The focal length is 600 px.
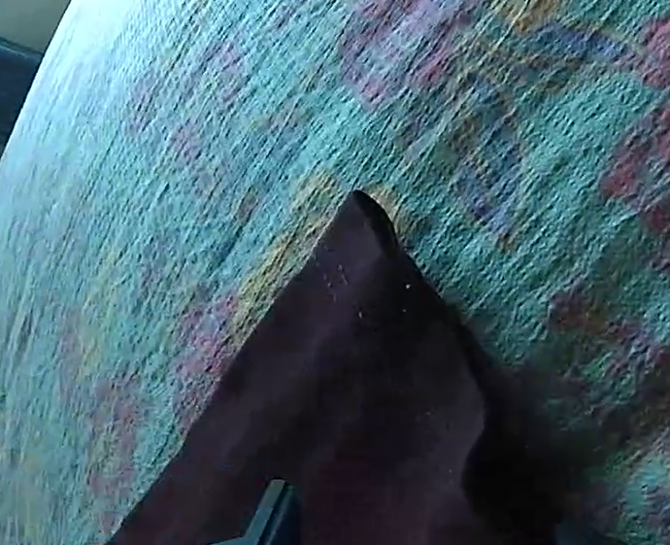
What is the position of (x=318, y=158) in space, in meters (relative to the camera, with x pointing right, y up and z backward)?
(-0.006, 0.039, -0.204)

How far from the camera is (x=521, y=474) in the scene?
0.116 m

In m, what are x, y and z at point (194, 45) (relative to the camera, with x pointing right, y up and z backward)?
(-0.088, 0.140, -0.341)

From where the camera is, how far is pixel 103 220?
377 mm

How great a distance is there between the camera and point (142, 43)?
45.5 centimetres

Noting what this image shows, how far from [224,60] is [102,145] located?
0.194m

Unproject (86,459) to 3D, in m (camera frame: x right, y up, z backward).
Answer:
(-0.140, -0.098, -0.298)

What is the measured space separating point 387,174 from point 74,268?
1.020ft

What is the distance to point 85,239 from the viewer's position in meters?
0.403

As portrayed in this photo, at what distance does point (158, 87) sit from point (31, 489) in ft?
0.987

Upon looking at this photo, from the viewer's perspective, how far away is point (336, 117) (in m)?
0.203

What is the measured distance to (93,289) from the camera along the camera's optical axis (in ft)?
1.160

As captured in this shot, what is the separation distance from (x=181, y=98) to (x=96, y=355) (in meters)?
0.152

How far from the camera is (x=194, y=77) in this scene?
0.321 metres

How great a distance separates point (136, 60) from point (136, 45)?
0.036 meters

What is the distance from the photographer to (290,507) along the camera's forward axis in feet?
0.351

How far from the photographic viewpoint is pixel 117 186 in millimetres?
374

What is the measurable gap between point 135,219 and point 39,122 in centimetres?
71.4
